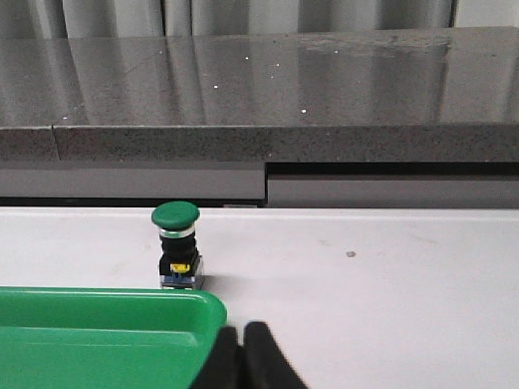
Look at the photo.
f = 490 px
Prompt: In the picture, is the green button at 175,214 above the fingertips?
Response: Yes.

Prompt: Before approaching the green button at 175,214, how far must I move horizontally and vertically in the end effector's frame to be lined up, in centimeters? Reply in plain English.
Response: To line the gripper up with the green button at 175,214 in its own frame, it should move 5 centimeters left and 5 centimeters down.

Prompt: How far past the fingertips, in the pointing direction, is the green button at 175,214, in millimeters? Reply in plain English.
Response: Ignoring sideways offset, the green button at 175,214 is ahead of the fingertips along the gripper's pointing direction by 265 millimeters.

